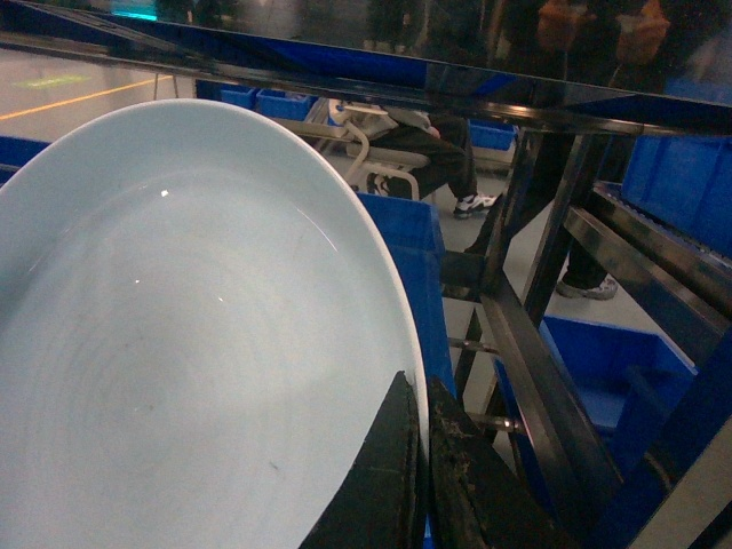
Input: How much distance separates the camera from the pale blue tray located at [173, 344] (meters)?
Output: 0.133 meters
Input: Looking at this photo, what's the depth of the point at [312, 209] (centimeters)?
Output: 11.8 centimeters
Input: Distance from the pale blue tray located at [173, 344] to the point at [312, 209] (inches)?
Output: 2.3 inches
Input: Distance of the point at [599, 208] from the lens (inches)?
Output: 34.0 inches
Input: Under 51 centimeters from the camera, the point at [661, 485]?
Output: Yes
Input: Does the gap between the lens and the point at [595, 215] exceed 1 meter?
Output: No
